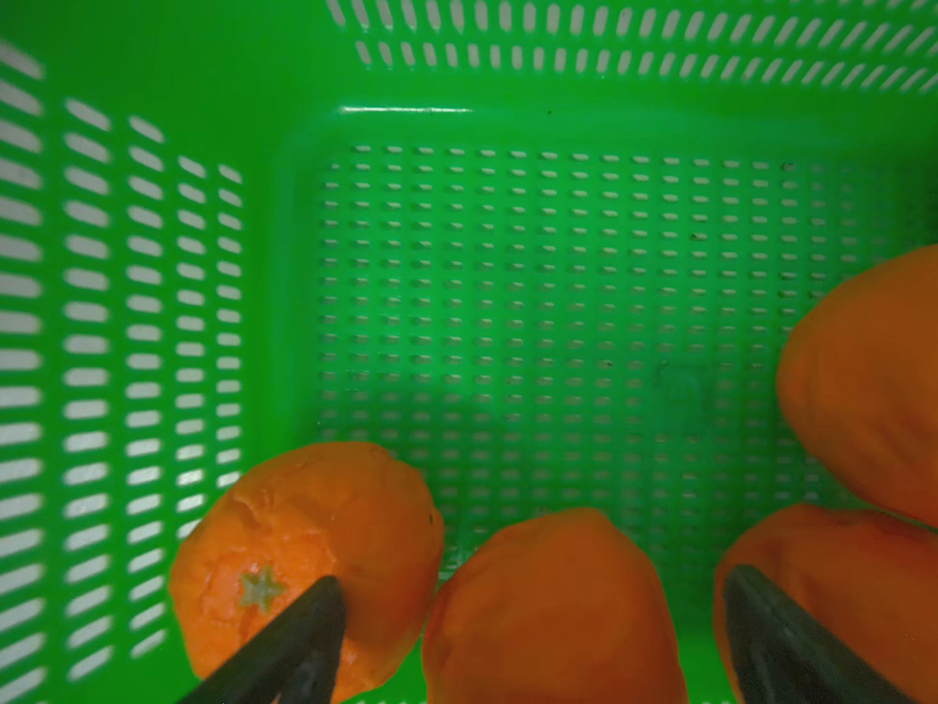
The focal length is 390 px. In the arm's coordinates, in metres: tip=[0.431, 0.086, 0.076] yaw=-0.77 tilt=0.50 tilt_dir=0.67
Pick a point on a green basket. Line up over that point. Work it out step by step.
Green basket: pixel (479, 236)
Spot straight below the gripper: (500, 510)
Error right in the picture ≈ -0.009 m
Error up in the picture ≈ 0.101 m
Picture right, in the arm's axes = (cos(yaw), sin(yaw)) = (cos(-0.77), sin(-0.77)) = (0.718, -0.696)
Picture up, in the arm's axes = (-sin(yaw), cos(yaw)) = (0.696, 0.718)
Move = error right × picture right + error up × picture up = -0.009 × (0.718, -0.696) + 0.101 × (0.696, 0.718) = (0.064, 0.079) m
Goal = tip + move = (0.431, 0.086) + (0.064, 0.079) = (0.495, 0.165) m
Length of the move = √(0.064² + 0.079²) = 0.102 m
Lined up before moving (within 0.02 m)? 0.102 ≥ 0.02, so no
